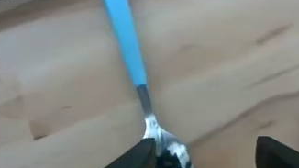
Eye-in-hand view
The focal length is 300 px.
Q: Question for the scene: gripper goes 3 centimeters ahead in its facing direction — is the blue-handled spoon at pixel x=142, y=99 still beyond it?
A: yes
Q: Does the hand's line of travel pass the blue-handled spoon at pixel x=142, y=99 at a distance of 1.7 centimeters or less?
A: no
